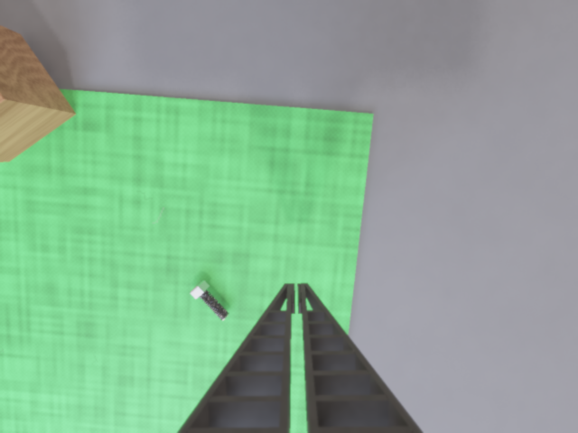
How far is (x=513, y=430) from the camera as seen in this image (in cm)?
20.2

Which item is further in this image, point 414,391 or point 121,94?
point 414,391

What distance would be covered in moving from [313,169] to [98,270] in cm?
12.6

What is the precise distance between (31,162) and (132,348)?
111 mm

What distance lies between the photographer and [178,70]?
17.6cm

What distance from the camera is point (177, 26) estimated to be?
6.81 inches

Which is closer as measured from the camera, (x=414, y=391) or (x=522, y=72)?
(x=522, y=72)

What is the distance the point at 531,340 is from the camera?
0.19 m

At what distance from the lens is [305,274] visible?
188 mm

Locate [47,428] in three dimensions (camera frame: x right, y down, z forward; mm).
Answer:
(-140, 123, 207)

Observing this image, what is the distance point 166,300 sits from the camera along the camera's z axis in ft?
0.63

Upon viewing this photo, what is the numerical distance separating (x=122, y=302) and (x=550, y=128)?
0.778 ft

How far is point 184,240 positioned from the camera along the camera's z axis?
187 millimetres

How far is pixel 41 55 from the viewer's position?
0.18m

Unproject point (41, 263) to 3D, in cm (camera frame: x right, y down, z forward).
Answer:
(-13.3, 2.5, 19.2)

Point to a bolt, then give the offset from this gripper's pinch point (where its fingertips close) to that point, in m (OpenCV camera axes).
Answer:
(209,299), offset (-0.044, 0.013, 0.035)
